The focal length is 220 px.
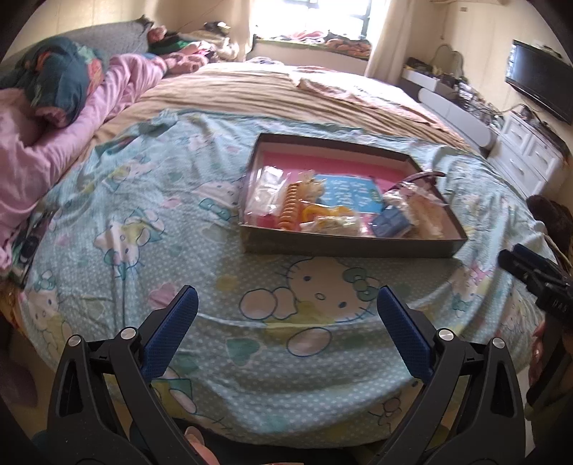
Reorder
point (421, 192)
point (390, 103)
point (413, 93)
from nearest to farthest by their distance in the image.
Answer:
1. point (421, 192)
2. point (390, 103)
3. point (413, 93)

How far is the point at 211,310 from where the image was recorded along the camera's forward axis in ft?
0.596

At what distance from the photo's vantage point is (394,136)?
531mm

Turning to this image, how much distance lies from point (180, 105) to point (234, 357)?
72.0 centimetres

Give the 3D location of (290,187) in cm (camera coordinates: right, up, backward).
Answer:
(0.6, 5.0, -26.8)

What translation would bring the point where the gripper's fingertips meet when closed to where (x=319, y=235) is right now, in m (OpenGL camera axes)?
(0.032, 0.028, -0.078)

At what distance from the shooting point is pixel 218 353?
0.524ft

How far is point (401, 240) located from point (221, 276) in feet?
0.629

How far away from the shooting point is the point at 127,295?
174mm

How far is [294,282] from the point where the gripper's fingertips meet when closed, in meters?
0.084

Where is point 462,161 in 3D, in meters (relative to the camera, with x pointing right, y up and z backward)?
(0.574, 0.219, -0.523)

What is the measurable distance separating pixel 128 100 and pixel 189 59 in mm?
952

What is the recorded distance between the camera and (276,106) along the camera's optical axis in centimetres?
59.3

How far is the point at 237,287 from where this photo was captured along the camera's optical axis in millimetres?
201

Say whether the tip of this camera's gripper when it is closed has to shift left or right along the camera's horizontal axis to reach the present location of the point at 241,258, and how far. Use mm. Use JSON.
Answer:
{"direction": "left", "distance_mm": 46}

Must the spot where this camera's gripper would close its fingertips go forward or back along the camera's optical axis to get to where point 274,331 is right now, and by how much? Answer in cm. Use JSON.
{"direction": "forward", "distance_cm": 4.5}

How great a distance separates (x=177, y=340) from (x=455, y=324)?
270mm

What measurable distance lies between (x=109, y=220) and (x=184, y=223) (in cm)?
11.9

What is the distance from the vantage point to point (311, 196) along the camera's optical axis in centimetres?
27.9

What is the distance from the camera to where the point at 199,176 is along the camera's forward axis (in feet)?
1.025

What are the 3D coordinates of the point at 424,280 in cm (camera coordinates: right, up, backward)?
(17.1, -6.4, -22.7)

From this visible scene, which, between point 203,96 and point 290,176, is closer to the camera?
point 290,176

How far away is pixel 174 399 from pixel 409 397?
8.68 inches

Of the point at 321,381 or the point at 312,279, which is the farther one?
the point at 312,279

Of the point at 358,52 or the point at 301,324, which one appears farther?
the point at 358,52

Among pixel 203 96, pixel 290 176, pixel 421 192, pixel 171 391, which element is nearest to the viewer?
pixel 171 391

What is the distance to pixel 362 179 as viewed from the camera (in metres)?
0.349
